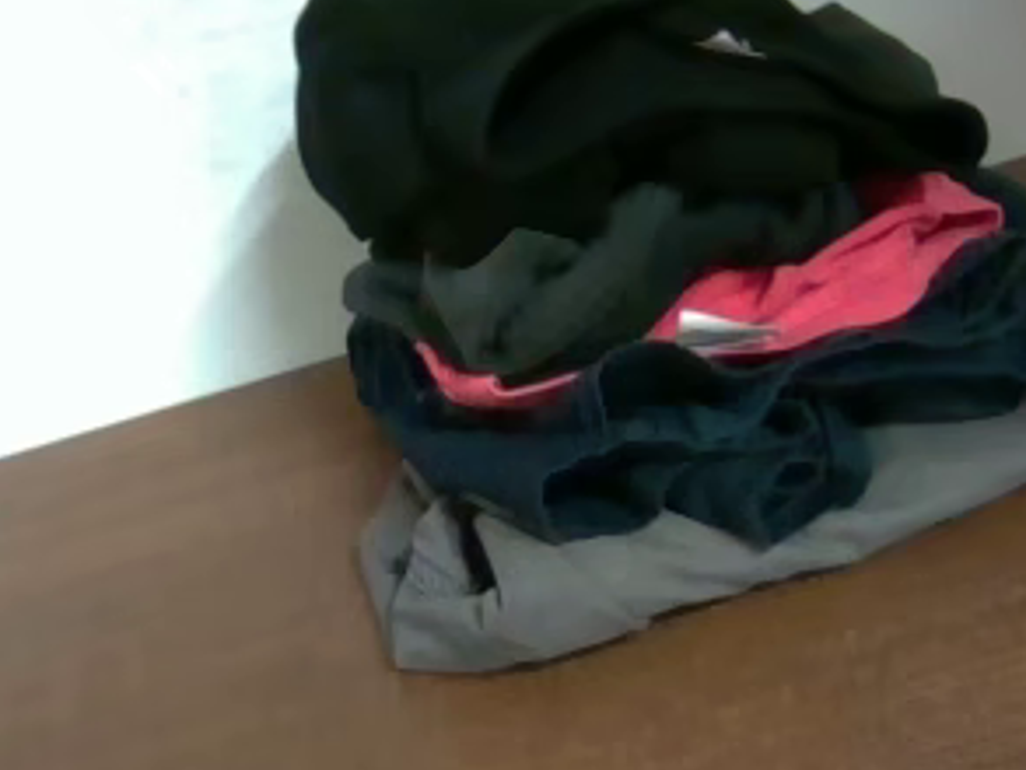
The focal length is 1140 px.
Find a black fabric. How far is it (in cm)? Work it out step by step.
Location: (523, 316)
Edges: (411, 332), (860, 209)
Size in the image = √((860 - 411)² + (332 - 209)²) = 466 px
Real size ≈ 16.5 cm
Depth = focal length × real size / size in the image = 1140 × 16.5 / 466 = 40.4 cm
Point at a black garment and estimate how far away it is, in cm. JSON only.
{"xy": [548, 71], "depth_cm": 38.5}
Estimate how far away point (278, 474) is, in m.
0.531
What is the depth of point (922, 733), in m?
0.312
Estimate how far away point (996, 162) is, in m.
0.633
